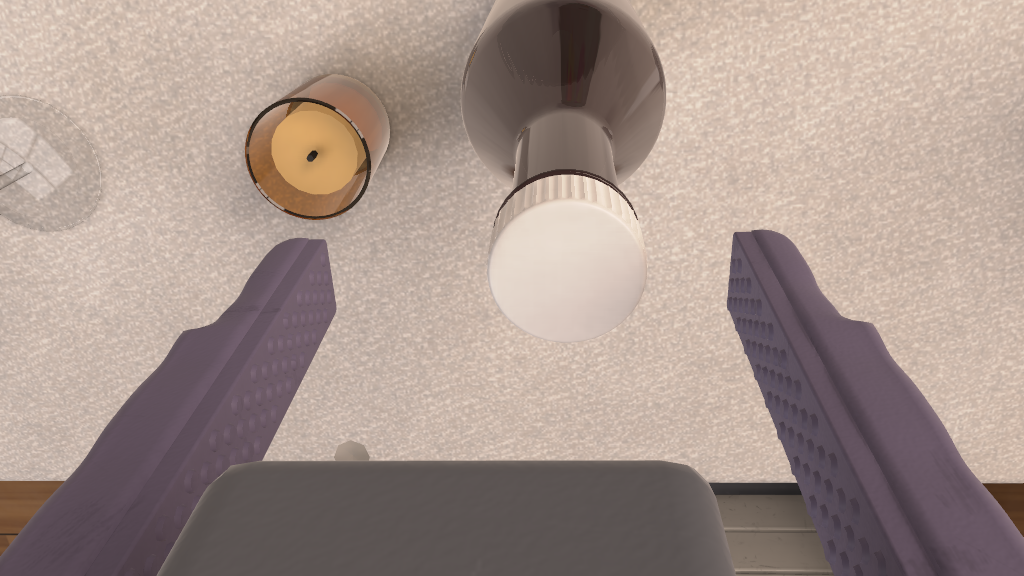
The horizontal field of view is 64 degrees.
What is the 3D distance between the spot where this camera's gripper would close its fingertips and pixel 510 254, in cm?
0.6

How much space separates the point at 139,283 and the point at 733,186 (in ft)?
1.300

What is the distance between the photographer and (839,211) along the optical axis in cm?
50.9

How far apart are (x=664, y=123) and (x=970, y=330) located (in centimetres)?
25.1

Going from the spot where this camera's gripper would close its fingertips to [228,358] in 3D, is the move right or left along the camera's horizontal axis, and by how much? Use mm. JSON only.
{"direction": "left", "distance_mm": 47}

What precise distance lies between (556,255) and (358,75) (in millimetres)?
352

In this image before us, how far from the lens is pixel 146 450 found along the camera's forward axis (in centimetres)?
10.5

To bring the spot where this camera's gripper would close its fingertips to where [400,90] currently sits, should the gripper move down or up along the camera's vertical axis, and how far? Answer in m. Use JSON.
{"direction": "up", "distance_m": 0.114}

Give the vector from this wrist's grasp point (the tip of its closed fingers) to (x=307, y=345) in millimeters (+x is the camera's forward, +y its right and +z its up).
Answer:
(-16, -41, -14)

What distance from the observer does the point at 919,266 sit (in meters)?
0.523

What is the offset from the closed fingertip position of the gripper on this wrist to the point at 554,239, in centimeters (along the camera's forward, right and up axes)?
(0.1, 0.5, 0.7)

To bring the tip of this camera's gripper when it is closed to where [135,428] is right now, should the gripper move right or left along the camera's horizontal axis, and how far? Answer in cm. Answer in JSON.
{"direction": "left", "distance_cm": 5.3}

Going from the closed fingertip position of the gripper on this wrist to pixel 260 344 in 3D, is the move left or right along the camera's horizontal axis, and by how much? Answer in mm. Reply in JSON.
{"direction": "left", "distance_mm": 43}

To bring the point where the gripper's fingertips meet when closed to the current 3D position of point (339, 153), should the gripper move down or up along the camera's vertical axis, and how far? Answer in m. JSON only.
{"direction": "up", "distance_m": 0.070}

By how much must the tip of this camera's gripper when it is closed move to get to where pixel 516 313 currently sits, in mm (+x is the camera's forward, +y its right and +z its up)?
(9, -2, -9)

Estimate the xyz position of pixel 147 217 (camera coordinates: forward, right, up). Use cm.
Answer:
(53.5, -23.7, 4.6)

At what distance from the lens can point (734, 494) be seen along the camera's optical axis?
1272 mm

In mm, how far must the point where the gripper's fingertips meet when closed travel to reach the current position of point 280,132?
318

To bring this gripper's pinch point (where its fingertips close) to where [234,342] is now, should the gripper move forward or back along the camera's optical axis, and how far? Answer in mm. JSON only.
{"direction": "back", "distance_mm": 40}

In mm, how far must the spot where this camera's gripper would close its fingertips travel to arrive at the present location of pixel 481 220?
358
